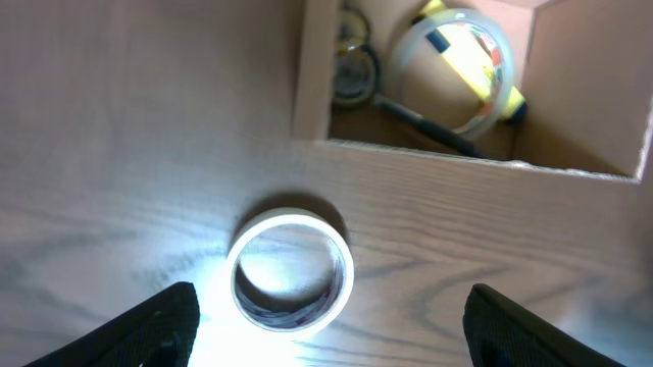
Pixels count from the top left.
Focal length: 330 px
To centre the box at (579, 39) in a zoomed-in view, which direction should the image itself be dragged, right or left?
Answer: left
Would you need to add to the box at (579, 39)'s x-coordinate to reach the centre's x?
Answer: no
